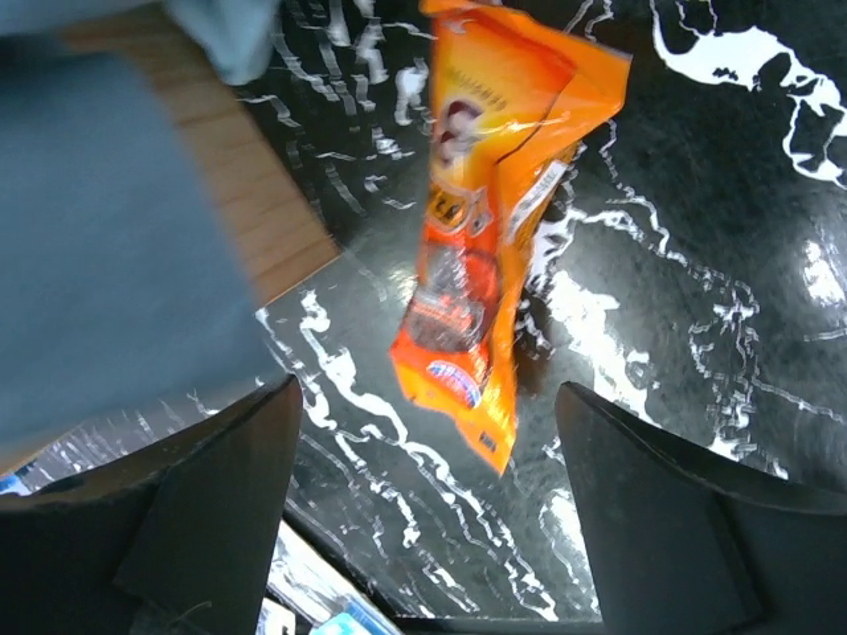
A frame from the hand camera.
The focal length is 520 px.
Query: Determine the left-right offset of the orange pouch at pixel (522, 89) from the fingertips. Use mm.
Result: Right 26 mm
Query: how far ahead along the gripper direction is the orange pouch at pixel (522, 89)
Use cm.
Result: 5.2 cm
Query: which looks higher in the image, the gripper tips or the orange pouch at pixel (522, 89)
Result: The orange pouch at pixel (522, 89)
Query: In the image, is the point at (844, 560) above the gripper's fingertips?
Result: No
